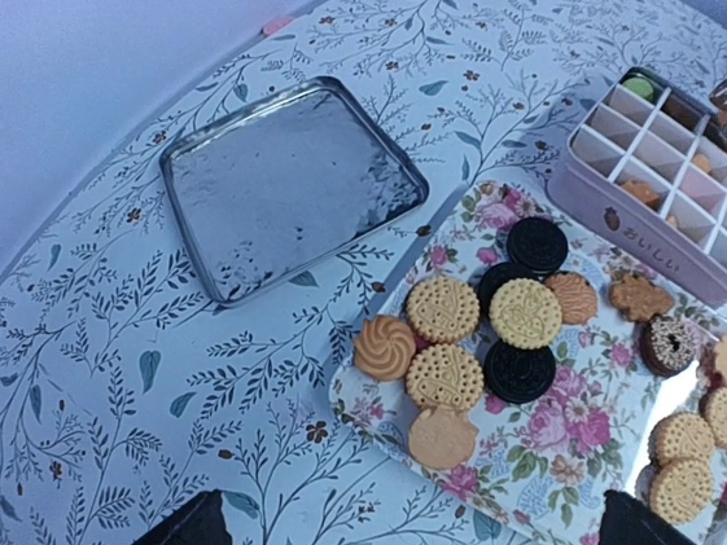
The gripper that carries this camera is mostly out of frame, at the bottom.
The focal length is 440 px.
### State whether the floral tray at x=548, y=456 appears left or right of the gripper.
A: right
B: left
A

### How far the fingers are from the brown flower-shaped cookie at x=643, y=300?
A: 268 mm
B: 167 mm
A

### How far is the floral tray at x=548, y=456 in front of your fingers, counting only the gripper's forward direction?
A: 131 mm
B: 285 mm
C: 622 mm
A

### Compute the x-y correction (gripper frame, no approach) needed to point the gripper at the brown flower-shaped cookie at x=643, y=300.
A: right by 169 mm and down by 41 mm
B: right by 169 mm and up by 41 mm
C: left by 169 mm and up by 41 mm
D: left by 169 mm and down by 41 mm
A

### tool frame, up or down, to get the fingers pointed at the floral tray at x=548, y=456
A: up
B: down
B

